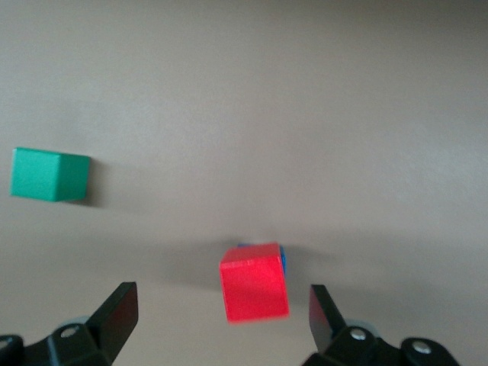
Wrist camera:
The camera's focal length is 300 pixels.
Input: Edge to edge, how wide is the green cube?
Output: 0.048 meters.
Input: Straight-line distance, the red block at pixel (254, 282) to the green cube at pixel (49, 174)?
Output: 0.225 meters.
Input: Report the depth value at the green cube.
Output: 0.288 meters.
